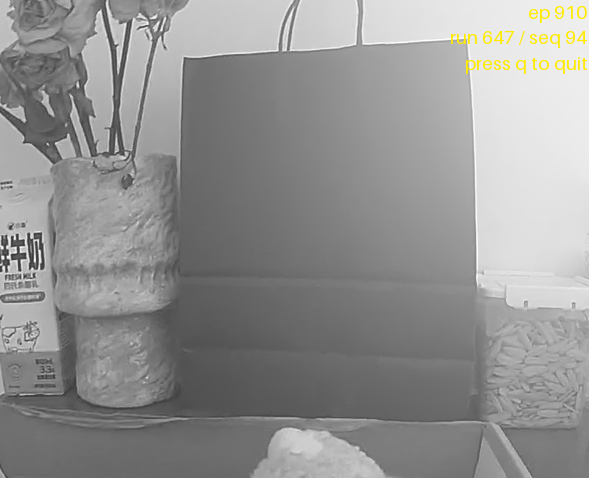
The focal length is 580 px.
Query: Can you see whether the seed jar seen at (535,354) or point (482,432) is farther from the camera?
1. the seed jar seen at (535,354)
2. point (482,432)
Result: 1
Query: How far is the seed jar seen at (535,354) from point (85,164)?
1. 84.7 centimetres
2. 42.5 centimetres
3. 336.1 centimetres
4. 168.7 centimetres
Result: 2
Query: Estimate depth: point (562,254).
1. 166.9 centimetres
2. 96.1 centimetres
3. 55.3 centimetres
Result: 3
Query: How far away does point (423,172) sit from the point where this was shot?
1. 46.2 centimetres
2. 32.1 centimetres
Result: 1
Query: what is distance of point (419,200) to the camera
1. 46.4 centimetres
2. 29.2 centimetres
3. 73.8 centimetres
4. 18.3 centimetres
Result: 1
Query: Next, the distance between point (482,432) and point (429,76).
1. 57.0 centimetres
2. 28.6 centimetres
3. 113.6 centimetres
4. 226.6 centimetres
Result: 2
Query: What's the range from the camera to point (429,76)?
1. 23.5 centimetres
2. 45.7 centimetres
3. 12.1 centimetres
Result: 2
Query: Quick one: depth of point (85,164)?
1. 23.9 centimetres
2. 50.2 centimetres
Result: 2
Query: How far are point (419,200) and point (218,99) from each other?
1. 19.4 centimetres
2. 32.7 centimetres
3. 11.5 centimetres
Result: 1
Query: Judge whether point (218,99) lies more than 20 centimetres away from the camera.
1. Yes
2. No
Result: 1
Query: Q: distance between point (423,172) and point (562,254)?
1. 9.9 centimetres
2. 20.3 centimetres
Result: 2
